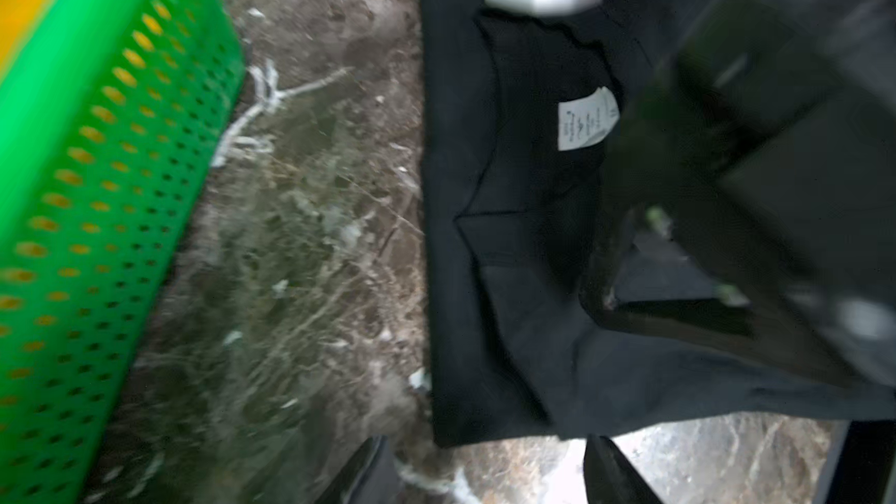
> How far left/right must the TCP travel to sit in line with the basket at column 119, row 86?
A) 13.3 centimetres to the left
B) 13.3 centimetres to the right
A
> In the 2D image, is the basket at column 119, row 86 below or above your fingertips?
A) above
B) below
A
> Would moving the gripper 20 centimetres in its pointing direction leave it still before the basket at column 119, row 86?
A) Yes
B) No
B
